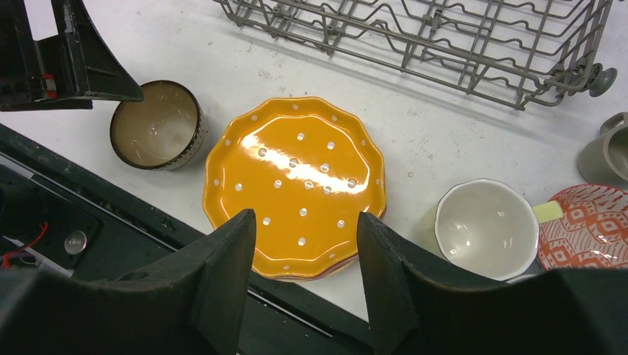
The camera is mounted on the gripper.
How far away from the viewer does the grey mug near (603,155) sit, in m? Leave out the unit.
0.325
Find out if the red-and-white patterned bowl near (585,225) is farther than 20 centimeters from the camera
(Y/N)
Y
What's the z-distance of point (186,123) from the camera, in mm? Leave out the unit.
418
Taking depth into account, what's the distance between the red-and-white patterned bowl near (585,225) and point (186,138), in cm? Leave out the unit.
48.0
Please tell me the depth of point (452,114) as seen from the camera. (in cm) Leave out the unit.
40.2
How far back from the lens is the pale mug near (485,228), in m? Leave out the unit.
0.300
